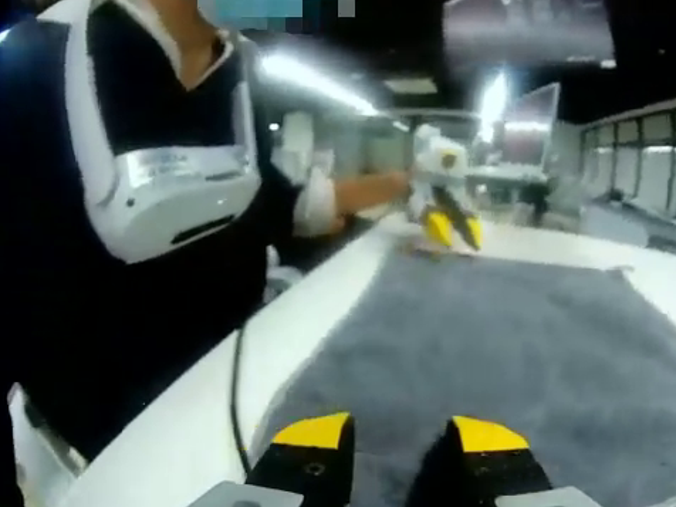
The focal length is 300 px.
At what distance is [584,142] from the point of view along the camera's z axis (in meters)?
4.032

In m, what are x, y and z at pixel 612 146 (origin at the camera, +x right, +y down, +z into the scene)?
(4.528, -2.030, 3.295)

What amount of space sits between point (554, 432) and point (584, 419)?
0.095 ft

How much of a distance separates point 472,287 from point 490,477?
0.791ft

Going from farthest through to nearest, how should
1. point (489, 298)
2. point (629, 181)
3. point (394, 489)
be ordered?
point (629, 181) → point (489, 298) → point (394, 489)

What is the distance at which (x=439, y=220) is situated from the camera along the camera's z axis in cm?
37.0

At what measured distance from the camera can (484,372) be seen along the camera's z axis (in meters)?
0.154

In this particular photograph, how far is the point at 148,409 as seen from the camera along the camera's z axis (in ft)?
0.464

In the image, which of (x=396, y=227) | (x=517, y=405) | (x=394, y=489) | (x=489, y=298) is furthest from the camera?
(x=396, y=227)

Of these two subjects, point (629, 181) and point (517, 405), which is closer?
point (517, 405)

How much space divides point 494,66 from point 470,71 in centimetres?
10.9

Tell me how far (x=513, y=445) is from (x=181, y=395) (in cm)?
18.2

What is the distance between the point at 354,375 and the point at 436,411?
0.186 ft

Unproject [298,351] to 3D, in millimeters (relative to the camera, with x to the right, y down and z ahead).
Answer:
(-29, 68, 203)

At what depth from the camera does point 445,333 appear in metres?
0.203

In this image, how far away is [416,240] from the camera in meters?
0.471

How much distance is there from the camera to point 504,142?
0.824 m

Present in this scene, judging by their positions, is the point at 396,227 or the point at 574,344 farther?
the point at 396,227

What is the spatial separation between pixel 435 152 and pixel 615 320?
322mm

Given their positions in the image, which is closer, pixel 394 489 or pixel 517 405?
pixel 394 489

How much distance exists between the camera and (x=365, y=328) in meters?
0.219

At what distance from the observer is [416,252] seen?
1.334 ft

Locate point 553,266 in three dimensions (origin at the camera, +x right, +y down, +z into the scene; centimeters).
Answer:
(27.5, 1.1, 31.7)
